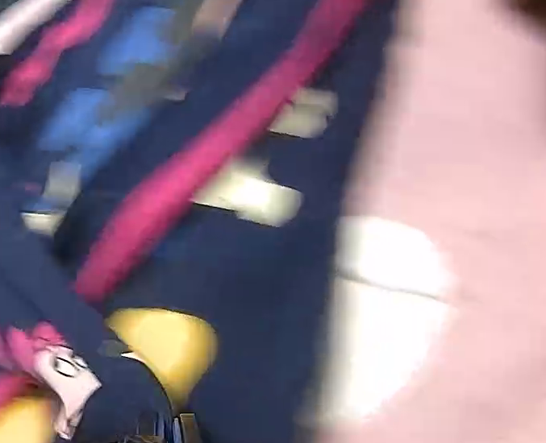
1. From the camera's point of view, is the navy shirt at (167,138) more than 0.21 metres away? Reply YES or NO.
YES
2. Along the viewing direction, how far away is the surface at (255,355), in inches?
about 7.6 inches
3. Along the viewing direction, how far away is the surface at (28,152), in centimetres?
about 42.7 centimetres
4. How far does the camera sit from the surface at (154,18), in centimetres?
about 43.0 centimetres
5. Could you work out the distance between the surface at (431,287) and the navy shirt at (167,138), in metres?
about 0.170 metres
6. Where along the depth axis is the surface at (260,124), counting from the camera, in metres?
about 0.262 metres
